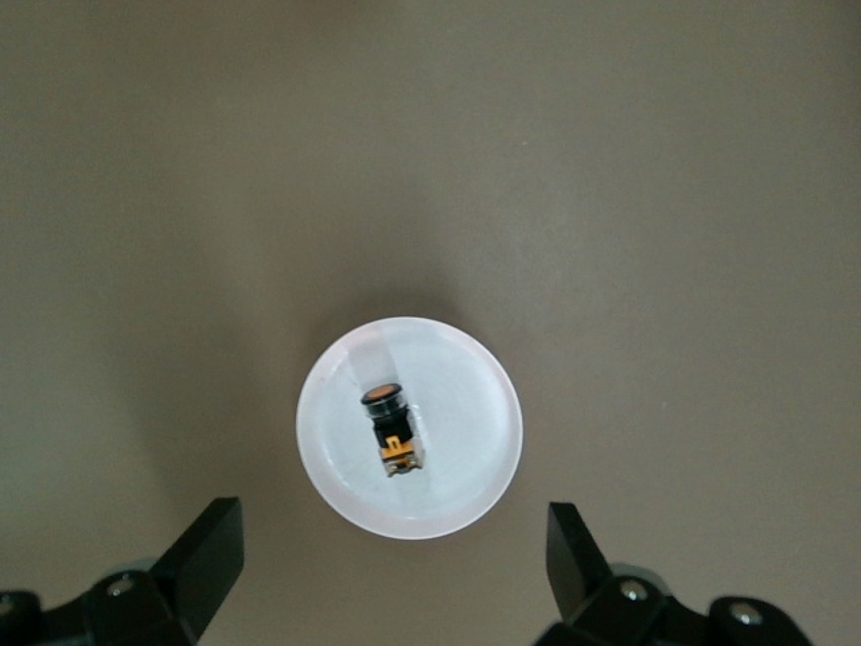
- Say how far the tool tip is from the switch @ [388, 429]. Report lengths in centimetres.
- about 24.4 centimetres
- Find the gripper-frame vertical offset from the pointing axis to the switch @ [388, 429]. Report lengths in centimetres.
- down by 5.0 centimetres
